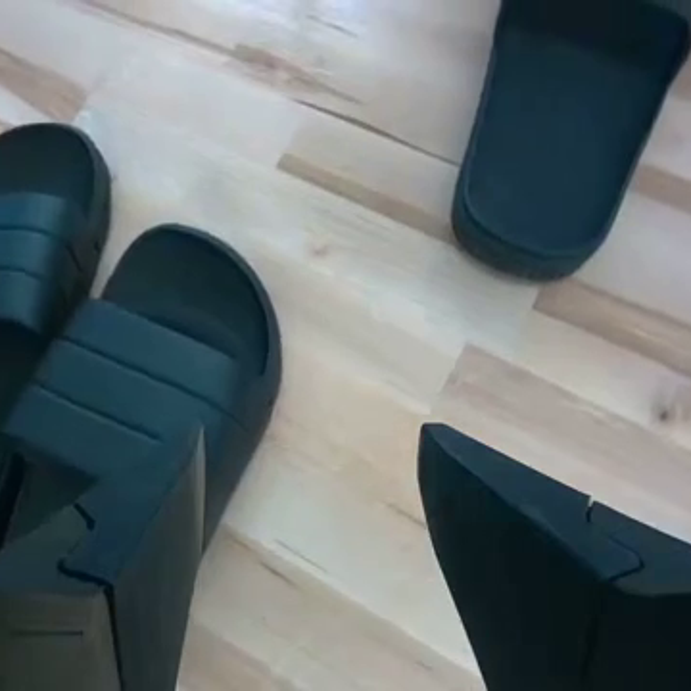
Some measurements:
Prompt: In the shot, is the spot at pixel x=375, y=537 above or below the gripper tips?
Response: below

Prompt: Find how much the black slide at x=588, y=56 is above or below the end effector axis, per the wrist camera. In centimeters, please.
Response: up by 8.3 cm

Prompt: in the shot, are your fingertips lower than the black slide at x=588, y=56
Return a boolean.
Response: true

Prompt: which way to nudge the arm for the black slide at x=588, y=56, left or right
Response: right

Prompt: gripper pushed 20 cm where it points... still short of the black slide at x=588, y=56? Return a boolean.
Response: true

